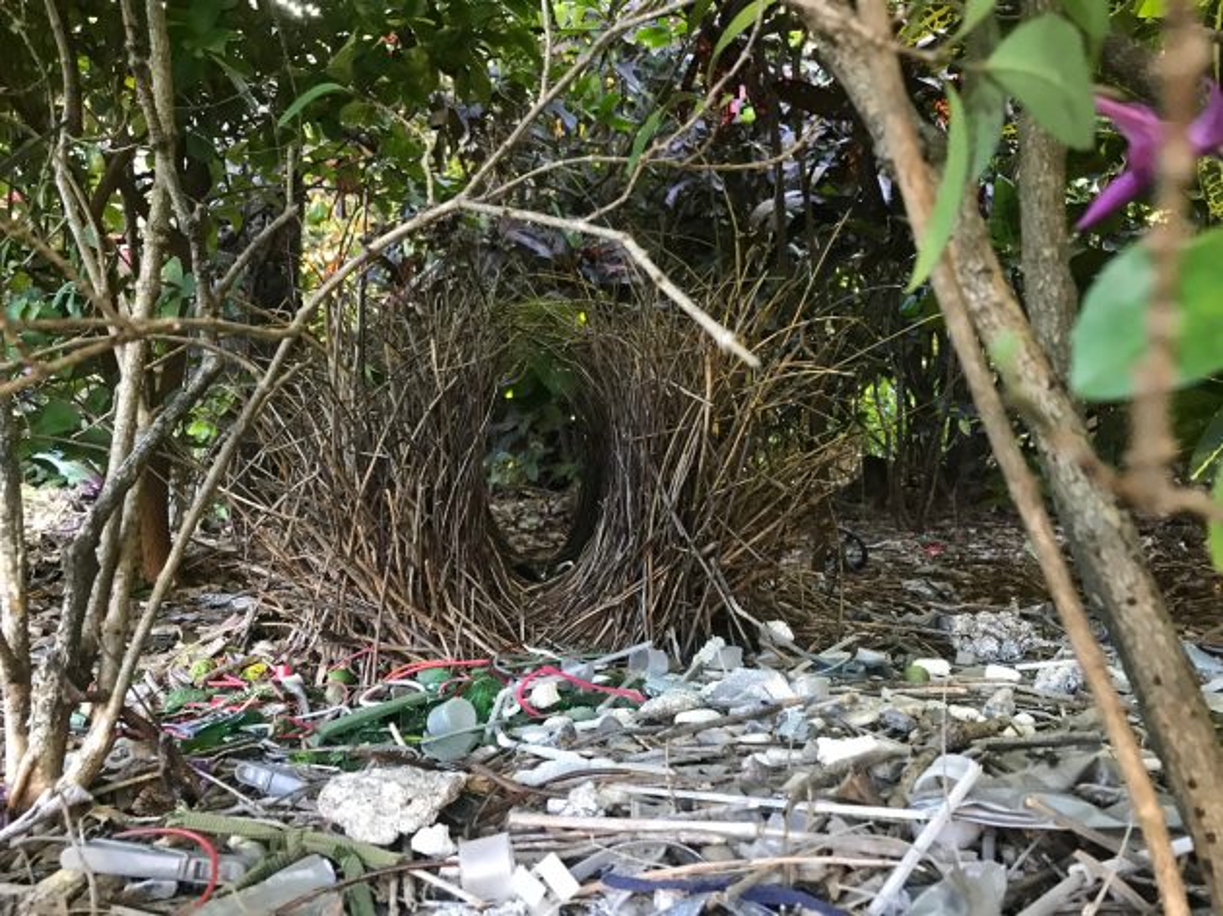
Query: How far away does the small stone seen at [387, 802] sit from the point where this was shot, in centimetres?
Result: Roughly 71.1 centimetres from the viewpoint.
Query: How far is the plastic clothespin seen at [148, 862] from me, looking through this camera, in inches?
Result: It's 26.7 inches away.
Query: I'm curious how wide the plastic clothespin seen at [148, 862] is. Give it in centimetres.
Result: I'd estimate 1.3 centimetres.
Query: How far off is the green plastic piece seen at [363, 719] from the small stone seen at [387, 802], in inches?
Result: I get 6.2 inches.
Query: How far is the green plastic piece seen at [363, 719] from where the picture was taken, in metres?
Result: 0.866 metres from the camera.
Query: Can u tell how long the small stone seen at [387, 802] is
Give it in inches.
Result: Best guess, 2.4 inches.
